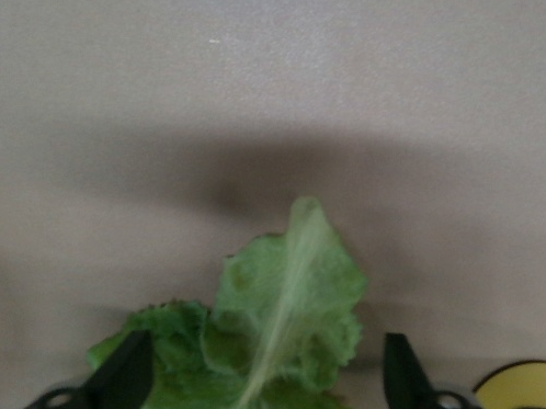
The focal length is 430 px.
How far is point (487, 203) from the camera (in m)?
0.169
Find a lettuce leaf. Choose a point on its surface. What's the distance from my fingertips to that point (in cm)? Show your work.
Where the fingertips would meet: at (271, 346), depth ≈ 16.4 cm
Lettuce leaf: at (247, 367), depth ≈ 16.4 cm
Forward = object depth − fingertip depth = 16.4 − 16.4 = 0.0 cm
Right of the fingertips ≈ -1.0 cm
Down from the fingertips ≈ 0.8 cm
Distance = √(forward² + right² + down²) = √(0.0² + (-1.0)² + 0.8²) = 1.3 cm
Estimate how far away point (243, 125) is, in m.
0.164
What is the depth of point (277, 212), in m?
0.170
